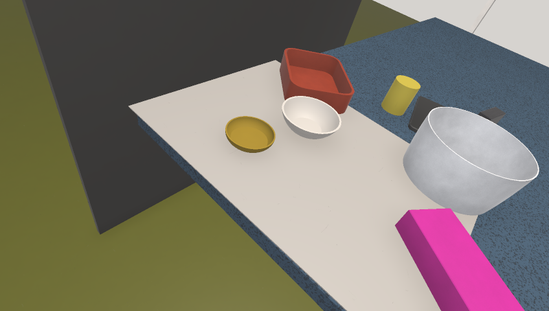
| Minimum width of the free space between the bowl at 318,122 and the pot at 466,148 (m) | 0.11 m |
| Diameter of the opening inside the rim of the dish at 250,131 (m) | 0.07 m |
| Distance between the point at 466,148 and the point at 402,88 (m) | 0.14 m |
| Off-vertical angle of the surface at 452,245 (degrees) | 90 degrees |
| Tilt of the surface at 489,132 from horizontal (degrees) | 88 degrees |
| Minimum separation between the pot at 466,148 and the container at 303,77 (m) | 0.12 m |
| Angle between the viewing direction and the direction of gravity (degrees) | 48 degrees |
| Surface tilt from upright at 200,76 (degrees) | 0 degrees |
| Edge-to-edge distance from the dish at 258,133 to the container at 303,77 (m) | 0.09 m |
